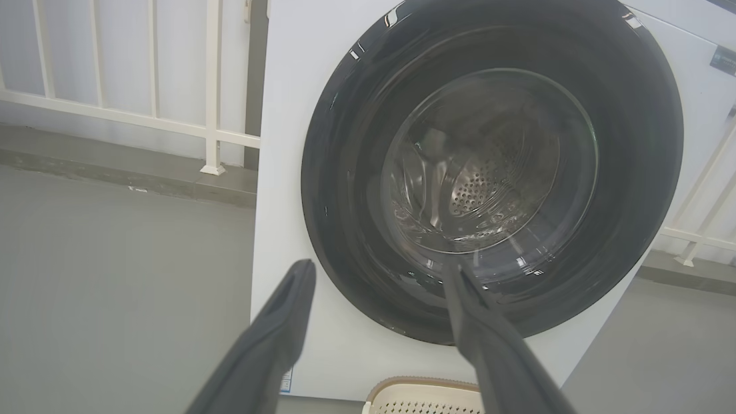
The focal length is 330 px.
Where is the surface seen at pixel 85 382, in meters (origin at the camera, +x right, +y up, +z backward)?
(-0.460, -0.285, -0.538)

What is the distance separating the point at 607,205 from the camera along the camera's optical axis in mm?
410

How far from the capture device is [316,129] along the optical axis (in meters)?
0.35

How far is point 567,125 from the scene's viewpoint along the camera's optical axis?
39.0 cm

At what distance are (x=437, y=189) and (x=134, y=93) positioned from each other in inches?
40.17

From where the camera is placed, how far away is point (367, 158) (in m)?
0.39

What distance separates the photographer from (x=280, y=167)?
39.2 cm

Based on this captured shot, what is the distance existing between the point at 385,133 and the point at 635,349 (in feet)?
3.28

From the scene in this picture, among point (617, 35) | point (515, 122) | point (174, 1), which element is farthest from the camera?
point (174, 1)

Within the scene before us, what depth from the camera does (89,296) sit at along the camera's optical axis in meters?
0.69

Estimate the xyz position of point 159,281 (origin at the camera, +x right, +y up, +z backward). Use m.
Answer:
(-0.476, -0.169, -0.771)

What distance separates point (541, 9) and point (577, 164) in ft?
0.67

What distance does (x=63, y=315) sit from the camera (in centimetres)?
63.9

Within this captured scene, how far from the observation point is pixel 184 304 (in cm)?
72.5

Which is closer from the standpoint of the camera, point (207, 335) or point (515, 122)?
point (515, 122)

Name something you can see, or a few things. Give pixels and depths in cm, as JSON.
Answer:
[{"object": "white railing", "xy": [214, 81], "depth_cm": 96.9}, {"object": "door", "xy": [635, 175], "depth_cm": 38.5}]

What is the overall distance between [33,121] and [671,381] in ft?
6.68
